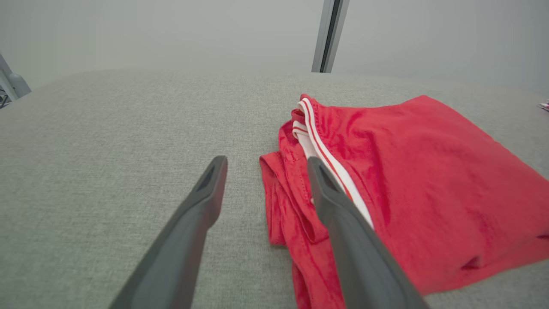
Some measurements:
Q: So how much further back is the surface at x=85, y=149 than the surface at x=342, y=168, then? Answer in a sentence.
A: The surface at x=85, y=149 is farther by 0.039 m.
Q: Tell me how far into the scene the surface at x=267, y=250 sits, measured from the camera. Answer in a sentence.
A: It's roughly 0.138 m from the lens.
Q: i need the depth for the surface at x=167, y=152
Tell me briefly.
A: 0.198 m.
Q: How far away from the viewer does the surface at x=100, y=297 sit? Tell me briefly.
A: Roughly 0.115 m from the viewpoint.
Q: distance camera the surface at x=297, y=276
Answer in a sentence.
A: It's 0.124 m away.
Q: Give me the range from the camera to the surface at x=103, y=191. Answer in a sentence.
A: The camera is 0.164 m from the surface at x=103, y=191.
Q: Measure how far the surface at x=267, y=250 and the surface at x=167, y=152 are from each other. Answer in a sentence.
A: They're about 0.130 m apart.
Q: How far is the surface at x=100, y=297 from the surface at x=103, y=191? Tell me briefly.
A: Estimated: 0.080 m.
